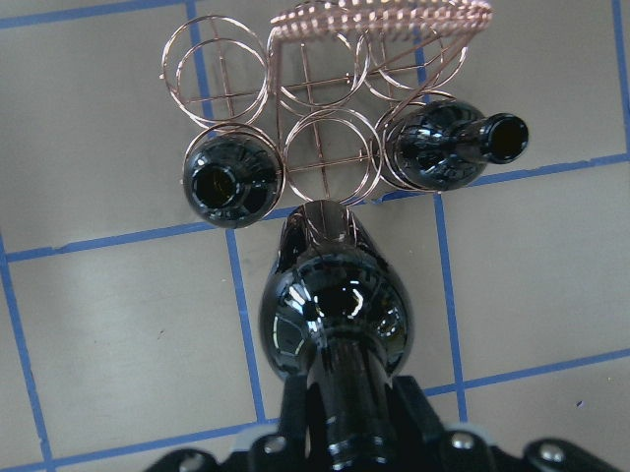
What's the z-distance of the point at (262, 364) from the camera?
(1) 21 inches (2) 37 inches
(1)

depth of the point at (182, 246)
(1) 20 inches (2) 41 inches
(1)

How far into the scene is the point at (510, 381), counting from the camera?
(1) 9 inches (2) 14 inches (3) 22 inches (4) 33 inches
(3)

At what distance from the camera does the point at (53, 263) appear?
(1) 19 inches (2) 40 inches
(1)

For this image, determine the depth of the point at (96, 209).
(1) 19 inches (2) 9 inches (3) 5 inches
(1)

Is the point at (364, 387) nearer the camera than the point at (127, 60), or is it the reverse?
(1) the point at (364, 387) (2) the point at (127, 60)
(1)

What's the straight distance from the point at (53, 263) over to the point at (262, 364)?
(1) 5 inches (2) 22 inches (3) 2 inches (4) 10 inches
(4)

